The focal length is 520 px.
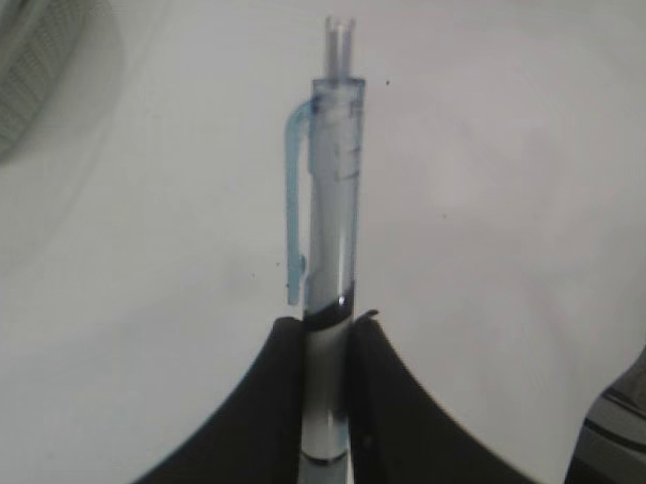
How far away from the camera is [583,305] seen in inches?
12.31

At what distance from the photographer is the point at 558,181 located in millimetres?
313

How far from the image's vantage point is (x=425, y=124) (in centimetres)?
29.4

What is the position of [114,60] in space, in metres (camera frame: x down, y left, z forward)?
(-0.090, 0.103, 0.256)

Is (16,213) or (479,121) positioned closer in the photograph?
(16,213)

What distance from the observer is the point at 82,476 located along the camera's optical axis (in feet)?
0.794

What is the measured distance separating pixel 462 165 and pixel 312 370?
217 mm

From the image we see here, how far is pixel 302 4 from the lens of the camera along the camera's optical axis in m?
0.280

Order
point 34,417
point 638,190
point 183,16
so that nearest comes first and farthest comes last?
1. point 34,417
2. point 183,16
3. point 638,190

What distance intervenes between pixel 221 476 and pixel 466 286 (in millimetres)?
247

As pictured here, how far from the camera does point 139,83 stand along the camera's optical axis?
258 mm

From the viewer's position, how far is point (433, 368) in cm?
28.7

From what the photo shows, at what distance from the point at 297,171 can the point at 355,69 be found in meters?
0.066

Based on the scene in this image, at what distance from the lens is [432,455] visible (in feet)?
0.232

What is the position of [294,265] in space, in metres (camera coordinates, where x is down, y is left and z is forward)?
(0.012, 0.015, 0.272)

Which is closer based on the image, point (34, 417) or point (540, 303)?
point (34, 417)

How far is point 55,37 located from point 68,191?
69 mm

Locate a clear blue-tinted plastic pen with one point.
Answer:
(325,226)
